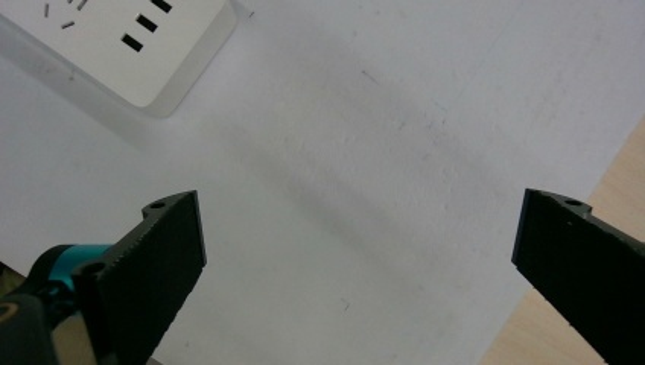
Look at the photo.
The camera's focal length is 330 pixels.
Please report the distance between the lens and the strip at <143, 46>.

0.187 metres.

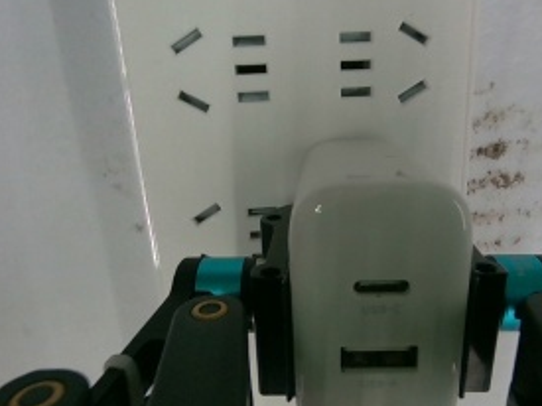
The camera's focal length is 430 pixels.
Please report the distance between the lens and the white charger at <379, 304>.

0.073 metres.

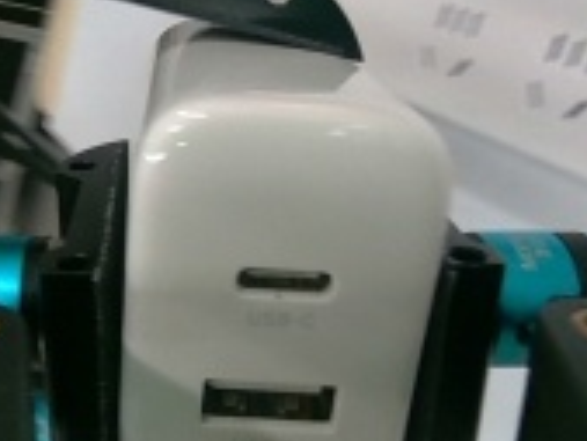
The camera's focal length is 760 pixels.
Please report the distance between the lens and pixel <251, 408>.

0.083 metres.

